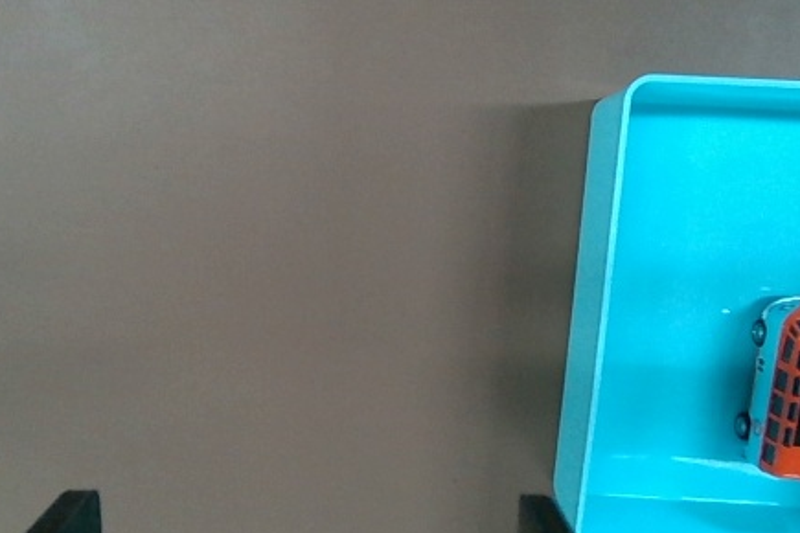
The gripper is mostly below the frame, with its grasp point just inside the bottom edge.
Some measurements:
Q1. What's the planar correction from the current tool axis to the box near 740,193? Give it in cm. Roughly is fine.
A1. 28 cm to the right / 6 cm up

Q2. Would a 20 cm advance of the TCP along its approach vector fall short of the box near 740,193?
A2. yes

